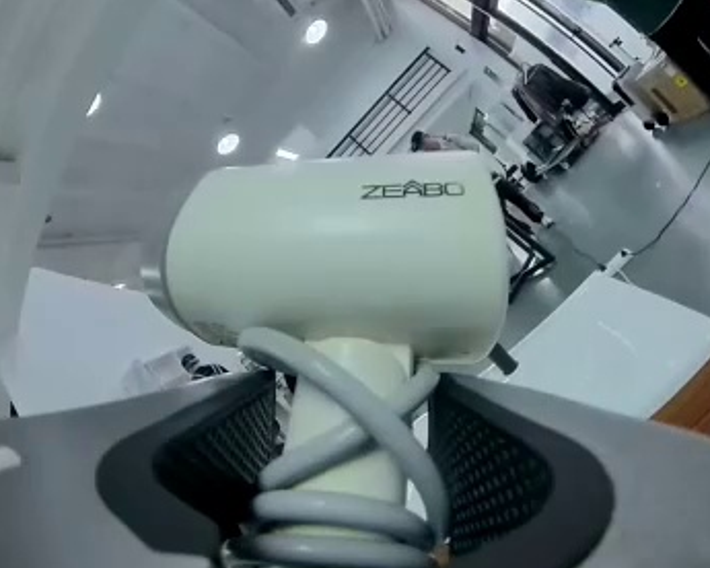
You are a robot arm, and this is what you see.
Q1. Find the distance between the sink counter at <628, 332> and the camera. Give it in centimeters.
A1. ~43.9 centimeters.

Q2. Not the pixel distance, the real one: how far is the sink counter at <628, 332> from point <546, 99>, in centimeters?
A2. ~459.0 centimeters.

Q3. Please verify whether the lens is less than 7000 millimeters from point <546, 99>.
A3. Yes.

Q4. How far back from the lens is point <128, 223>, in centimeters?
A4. ~588.8 centimeters.

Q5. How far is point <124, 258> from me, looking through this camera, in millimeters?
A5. ~6641 millimeters.

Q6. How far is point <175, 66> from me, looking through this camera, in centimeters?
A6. ~373.6 centimeters.

